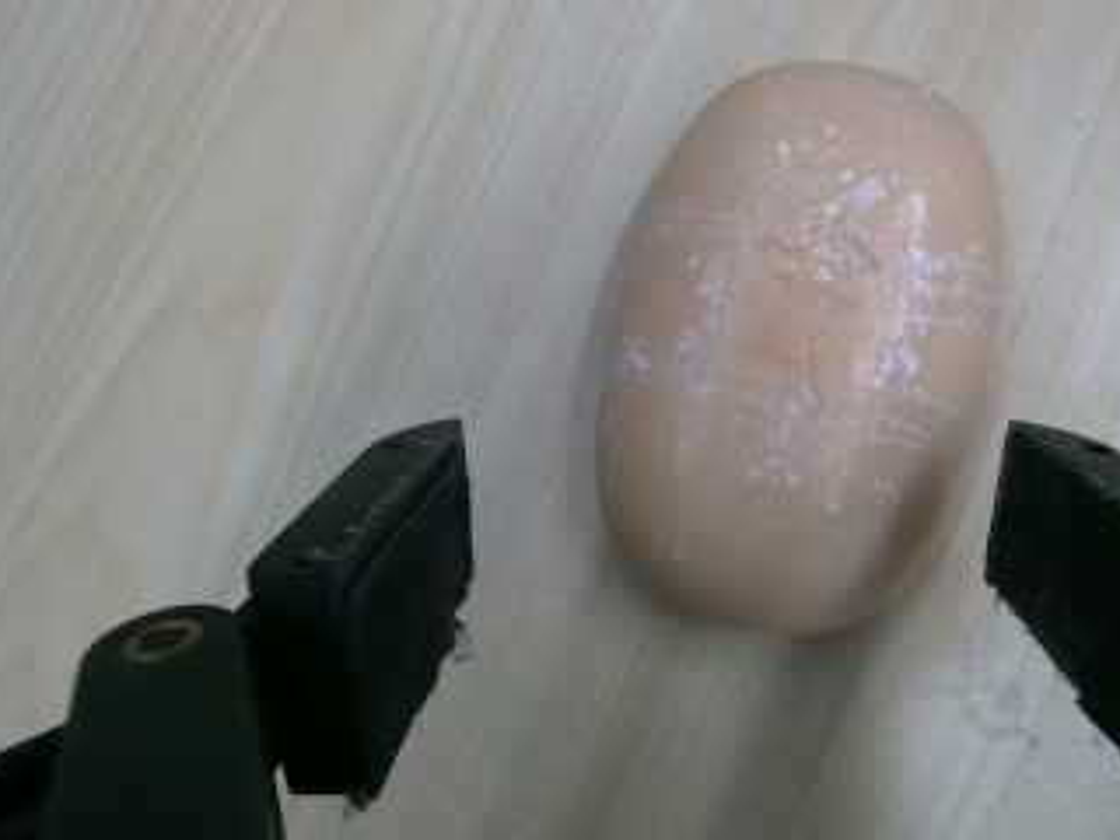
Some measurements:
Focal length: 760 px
A gripper closing on the soap needs an opening of about 5.6 centimetres.
Lengthwise, the soap comes in at around 8.9 centimetres.
Judging by eye, the soap is 11.0 centimetres from the camera.
